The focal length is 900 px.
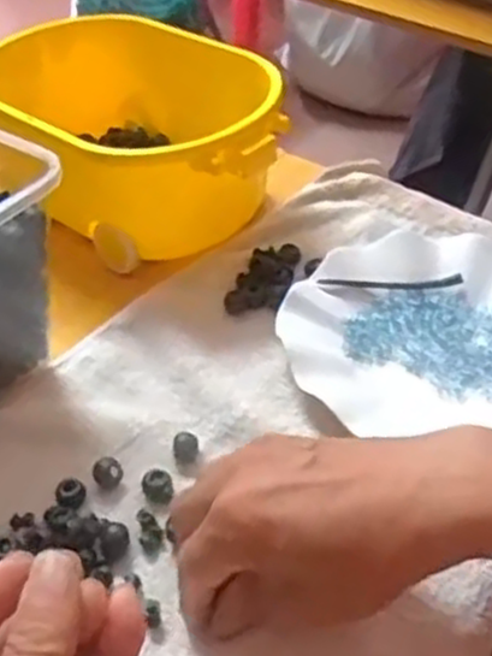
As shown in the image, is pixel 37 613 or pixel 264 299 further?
pixel 264 299

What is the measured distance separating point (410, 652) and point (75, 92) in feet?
1.655

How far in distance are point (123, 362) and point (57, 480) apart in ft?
0.311

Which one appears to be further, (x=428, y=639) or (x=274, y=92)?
(x=274, y=92)

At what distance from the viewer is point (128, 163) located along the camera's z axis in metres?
0.550

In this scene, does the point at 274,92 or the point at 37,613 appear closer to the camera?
the point at 37,613

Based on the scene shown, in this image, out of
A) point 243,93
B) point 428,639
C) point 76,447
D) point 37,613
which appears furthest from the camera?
point 243,93

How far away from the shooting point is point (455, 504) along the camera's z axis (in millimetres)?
358

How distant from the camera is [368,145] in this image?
1.820m

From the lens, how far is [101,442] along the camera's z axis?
0.500 metres

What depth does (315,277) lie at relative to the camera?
57.1 cm

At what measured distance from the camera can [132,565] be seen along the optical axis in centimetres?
44.7

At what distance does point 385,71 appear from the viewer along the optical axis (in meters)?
1.673

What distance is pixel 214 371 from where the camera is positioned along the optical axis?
0.536 metres

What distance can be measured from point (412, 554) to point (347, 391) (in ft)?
0.527

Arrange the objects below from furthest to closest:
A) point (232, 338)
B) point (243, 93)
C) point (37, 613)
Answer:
point (243, 93) > point (232, 338) > point (37, 613)

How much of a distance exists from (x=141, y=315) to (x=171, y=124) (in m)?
0.204

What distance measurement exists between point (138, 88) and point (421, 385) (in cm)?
34.6

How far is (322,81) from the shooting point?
1.757 meters

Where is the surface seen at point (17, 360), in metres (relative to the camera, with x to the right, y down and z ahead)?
(-0.137, 0.019, 0.533)

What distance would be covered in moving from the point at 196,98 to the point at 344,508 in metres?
0.408

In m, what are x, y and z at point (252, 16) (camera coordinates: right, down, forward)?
(0.015, -0.715, 2.002)

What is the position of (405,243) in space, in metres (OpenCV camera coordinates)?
(0.105, -0.056, 0.594)
